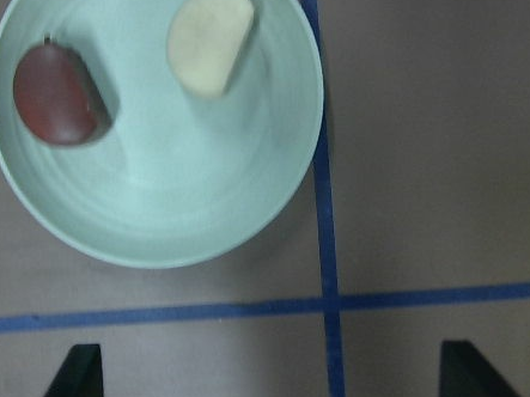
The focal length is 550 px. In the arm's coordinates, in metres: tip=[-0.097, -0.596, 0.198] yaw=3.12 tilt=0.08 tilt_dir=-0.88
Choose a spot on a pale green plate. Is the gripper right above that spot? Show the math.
Pale green plate: pixel (188, 175)
Where the gripper would land: (260, 233)
Gap right in the image ≈ -0.045 m
Gap up in the image ≈ 0.037 m
Image right, in the arm's axes = (cos(yaw), sin(yaw)) = (cos(3.12), sin(3.12)) = (-1.000, 0.022)
Image up, in the arm's axes = (-sin(yaw), cos(yaw)) = (-0.022, -1.000)
Move = gap right · image right + gap up · image up = -0.045 · (-1.000, 0.022) + 0.037 · (-0.022, -1.000) = (0.044, -0.038) m
Target = tip + move = (-0.097, -0.596) + (0.044, -0.038) = (-0.053, -0.634) m
Distance to move = √(0.044² + (-0.038)²) = 0.058 m
Lined up (within 0.02 m)? 0.058 ≥ 0.02, so no
